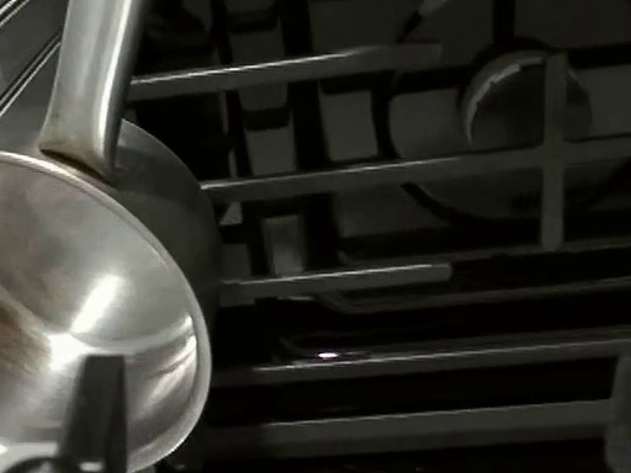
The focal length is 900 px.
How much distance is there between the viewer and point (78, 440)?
122mm

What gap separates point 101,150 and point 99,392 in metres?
0.175

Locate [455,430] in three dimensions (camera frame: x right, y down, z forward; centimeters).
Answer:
(7.0, 10.0, 47.3)

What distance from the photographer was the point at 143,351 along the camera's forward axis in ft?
1.326

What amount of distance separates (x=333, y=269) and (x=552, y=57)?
0.426ft

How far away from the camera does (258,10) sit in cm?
38.4

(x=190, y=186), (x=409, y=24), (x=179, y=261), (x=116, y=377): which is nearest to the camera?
(x=116, y=377)

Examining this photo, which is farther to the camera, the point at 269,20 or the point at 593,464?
the point at 593,464

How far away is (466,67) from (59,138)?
0.204 m

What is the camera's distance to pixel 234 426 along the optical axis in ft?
1.546

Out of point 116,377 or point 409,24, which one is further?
point 409,24

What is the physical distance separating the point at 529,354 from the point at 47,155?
0.846 feet

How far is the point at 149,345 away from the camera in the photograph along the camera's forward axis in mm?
403

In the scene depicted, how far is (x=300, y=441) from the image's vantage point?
475 millimetres

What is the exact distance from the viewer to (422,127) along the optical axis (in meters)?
0.439

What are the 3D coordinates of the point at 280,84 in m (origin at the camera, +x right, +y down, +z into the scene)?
(-0.015, -0.062, 0.376)

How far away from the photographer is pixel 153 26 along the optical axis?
380 millimetres

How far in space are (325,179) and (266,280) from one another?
65 mm

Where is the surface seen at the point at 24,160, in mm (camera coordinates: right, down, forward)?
(-98, -26, 295)

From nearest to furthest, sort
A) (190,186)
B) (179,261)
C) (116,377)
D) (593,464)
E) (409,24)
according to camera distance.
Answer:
(116,377)
(179,261)
(190,186)
(409,24)
(593,464)

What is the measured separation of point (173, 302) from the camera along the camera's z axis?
401 mm

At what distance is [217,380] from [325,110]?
14.5cm

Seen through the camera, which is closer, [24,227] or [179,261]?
[179,261]
